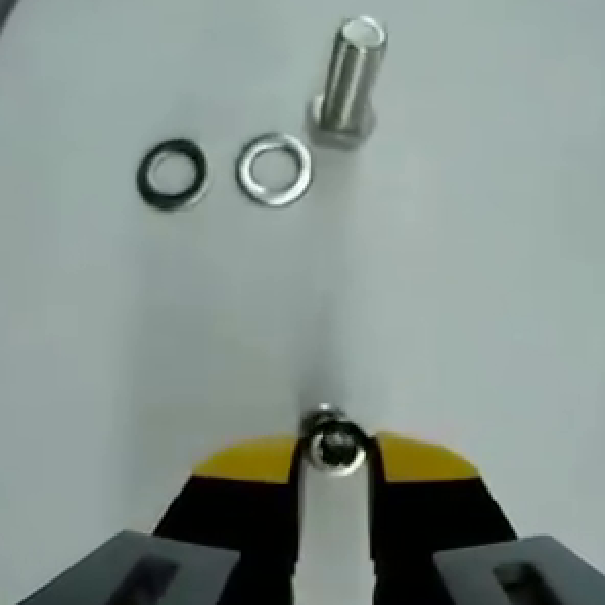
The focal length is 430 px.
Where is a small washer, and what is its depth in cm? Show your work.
Position in the image: (272, 142)
Edge pixels: (238, 170), (311, 170)
Apparent size = 311 − 238 = 73 px
Real size ≈ 3.3 cm
Depth = focal length × real size ÷ apparent size = 430 × 3.3 ÷ 73 = 19.4 cm
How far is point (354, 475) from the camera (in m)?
0.162
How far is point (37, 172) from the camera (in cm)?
18.2
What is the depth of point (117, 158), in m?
0.188
